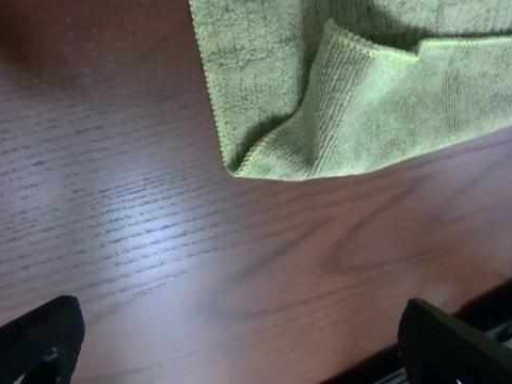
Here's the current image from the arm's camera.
- How far are you from the cloth located at column 356, row 83? Measure from the fingertips.
1: 0.071 m
2: 0.038 m
3: 0.136 m
- 3: 0.136 m
